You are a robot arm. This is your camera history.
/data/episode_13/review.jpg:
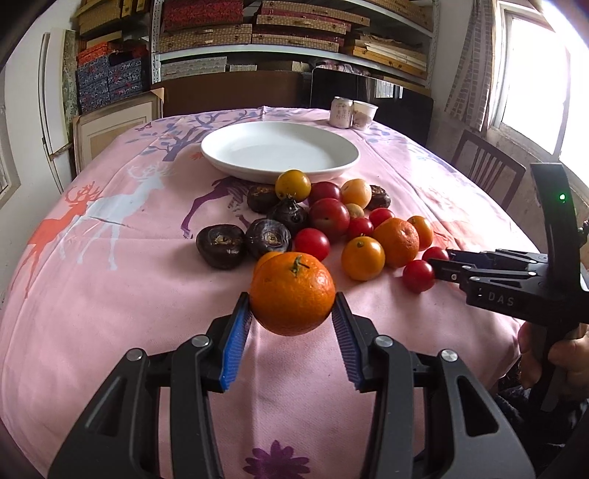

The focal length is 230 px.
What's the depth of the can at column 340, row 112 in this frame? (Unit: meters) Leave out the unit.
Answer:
0.553
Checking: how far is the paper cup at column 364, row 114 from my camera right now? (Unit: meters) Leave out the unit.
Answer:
0.549
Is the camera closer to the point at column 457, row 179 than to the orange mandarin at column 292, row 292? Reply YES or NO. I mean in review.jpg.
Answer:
NO
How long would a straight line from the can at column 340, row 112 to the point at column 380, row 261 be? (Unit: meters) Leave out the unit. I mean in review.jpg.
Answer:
0.544
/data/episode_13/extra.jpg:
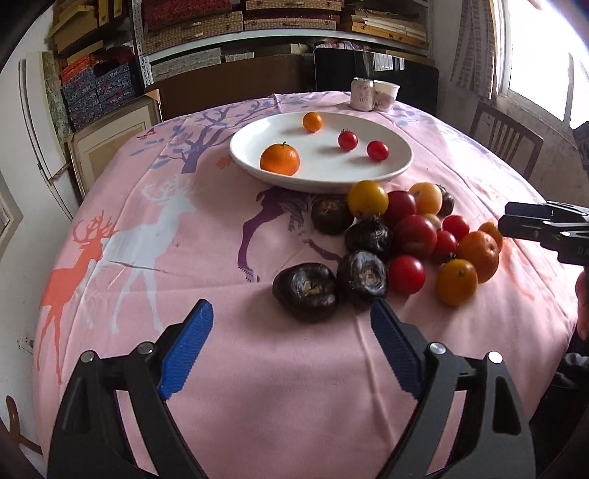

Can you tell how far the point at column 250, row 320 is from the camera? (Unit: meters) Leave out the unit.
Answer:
0.153
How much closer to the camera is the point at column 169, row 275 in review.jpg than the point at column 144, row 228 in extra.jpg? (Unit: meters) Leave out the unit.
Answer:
0.051
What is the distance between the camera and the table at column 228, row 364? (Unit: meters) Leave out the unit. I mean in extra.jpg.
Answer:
0.130
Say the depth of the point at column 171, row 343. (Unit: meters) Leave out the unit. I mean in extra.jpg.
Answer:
0.071
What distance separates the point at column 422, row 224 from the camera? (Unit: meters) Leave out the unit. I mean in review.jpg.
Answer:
0.205
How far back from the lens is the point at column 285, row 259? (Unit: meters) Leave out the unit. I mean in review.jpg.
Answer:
0.101
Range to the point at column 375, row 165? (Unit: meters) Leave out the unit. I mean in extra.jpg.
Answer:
0.285
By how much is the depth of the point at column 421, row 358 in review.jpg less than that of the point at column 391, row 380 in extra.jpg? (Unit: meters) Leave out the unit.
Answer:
0.049
